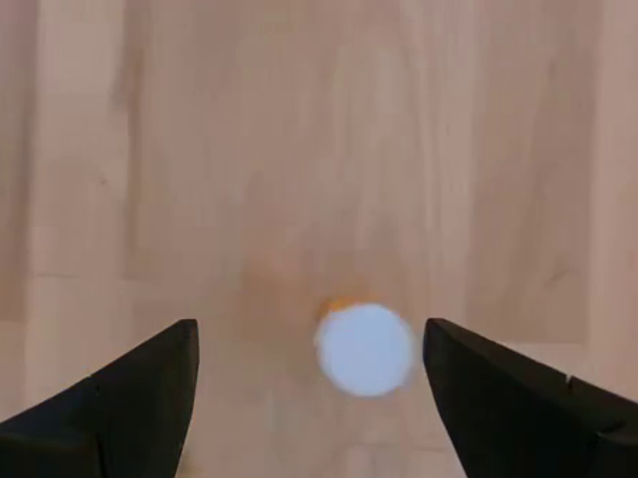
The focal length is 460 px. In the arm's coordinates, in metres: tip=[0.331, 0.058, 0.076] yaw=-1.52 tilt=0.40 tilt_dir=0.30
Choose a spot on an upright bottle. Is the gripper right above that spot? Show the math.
Upright bottle: pixel (363, 348)
Where the gripper would land: (312, 308)
Gap right in the image ~ 0.015 m
Gap up in the image ~ -0.006 m
Image right, in the arm's axes = (cos(yaw), sin(yaw)) = (cos(-1.52), sin(-1.52)) = (0.051, -0.999)
Image up, in the arm's axes = (-sin(yaw), cos(yaw)) = (0.999, 0.051)
Move = gap right * image right + gap up * image up = 0.015 * (0.051, -0.999) + (-0.006) * (0.999, 0.051) = (-0.005, -0.015) m
New position = tip + move = (0.331, 0.058) + (-0.005, -0.015) = (0.326, 0.043) m
Distance to move = sqrt((-0.005)**2 + (-0.015)**2) = 0.016 m
Lined up (within 0.02 m)? 0.016 < 0.02, so yes
